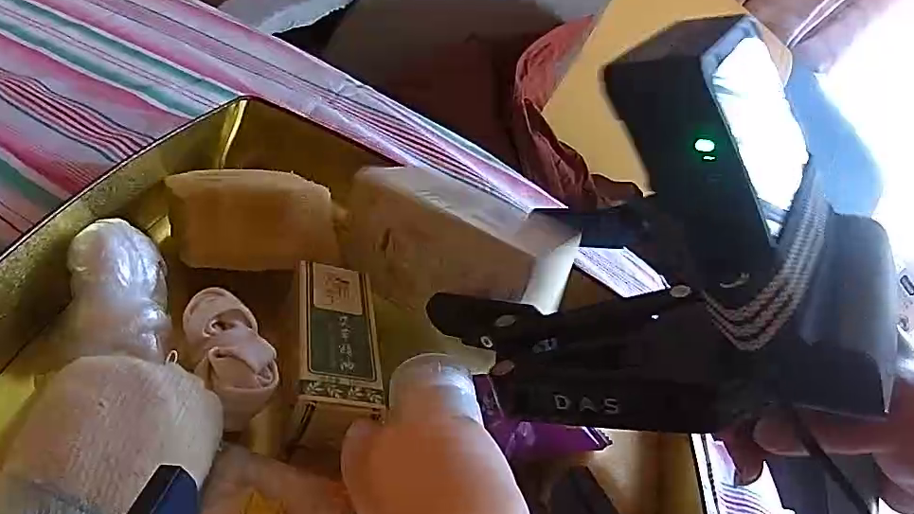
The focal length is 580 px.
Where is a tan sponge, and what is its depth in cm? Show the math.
Location: (246, 221)
Opposite edges: (169, 217), (337, 224)
Span in pixels = √((337 − 169)² + (224 − 217)²) = 168 px
Actual span ≈ 7.0 cm
Depth = focal length × actual span / span in pixels = 580 × 7.0 / 168 = 24.2 cm
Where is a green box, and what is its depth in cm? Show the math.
Location: (337, 344)
Opposite edges: (293, 354), (379, 358)
Span in pixels = √((379 − 293)² + (358 − 354)²) = 86 px
Actual span ≈ 3.2 cm
Depth = focal length × actual span / span in pixels = 580 × 3.2 / 86 = 21.6 cm
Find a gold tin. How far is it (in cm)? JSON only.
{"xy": [24, 258], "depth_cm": 16.0}
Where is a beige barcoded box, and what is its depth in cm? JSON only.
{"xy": [441, 231], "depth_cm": 23.2}
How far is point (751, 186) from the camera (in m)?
0.112
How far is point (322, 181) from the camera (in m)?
0.315
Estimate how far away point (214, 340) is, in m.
0.191
